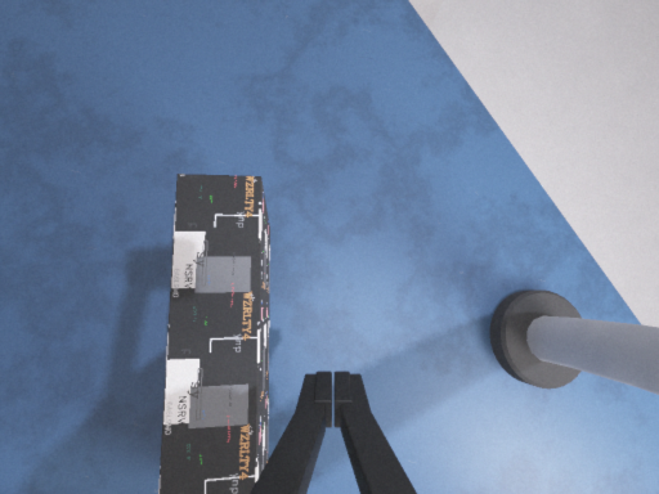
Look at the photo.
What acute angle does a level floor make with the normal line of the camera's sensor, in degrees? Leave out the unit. 77
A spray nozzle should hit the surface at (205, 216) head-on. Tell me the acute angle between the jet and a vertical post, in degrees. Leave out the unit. 0
